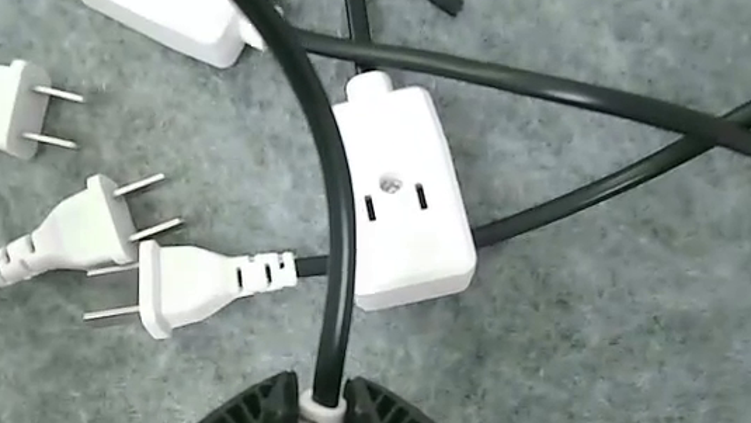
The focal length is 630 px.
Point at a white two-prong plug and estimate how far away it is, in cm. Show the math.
Pixel: (89, 233)
Edges: (74, 196), (88, 269)
Apparent span = √((88 - 74)² + (269 - 196)²) = 74 px
True span ≈ 1.9 cm
Distance = focal length × true span / apparent span = 630 × 1.9 / 74 = 16.2 cm
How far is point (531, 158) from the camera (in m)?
0.17
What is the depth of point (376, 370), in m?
0.17
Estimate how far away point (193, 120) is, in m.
0.17
